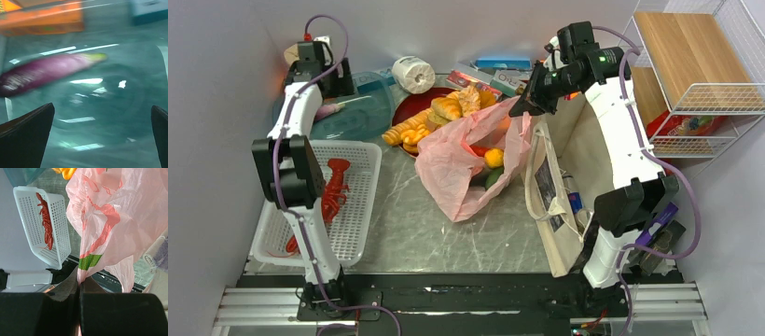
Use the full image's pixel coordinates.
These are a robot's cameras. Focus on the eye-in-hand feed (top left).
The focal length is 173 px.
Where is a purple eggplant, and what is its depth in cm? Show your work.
Pixel: (43, 71)
Opposite edges: (44, 57), (53, 81)
Apparent span = √((53 - 44)² + (81 - 57)²) = 26 px
True span ≈ 3.8 cm
Depth = focal length × true span / apparent span = 173 × 3.8 / 26 = 25.3 cm
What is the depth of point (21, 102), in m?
0.292
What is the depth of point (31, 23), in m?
0.251
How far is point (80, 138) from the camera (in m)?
0.294
